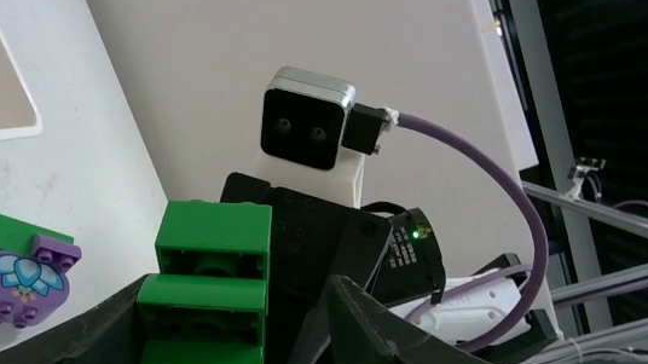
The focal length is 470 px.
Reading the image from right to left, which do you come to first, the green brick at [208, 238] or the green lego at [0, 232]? The green brick.
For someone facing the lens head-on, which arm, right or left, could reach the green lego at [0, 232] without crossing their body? Right.
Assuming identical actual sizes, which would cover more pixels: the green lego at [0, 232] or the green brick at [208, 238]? The green brick.
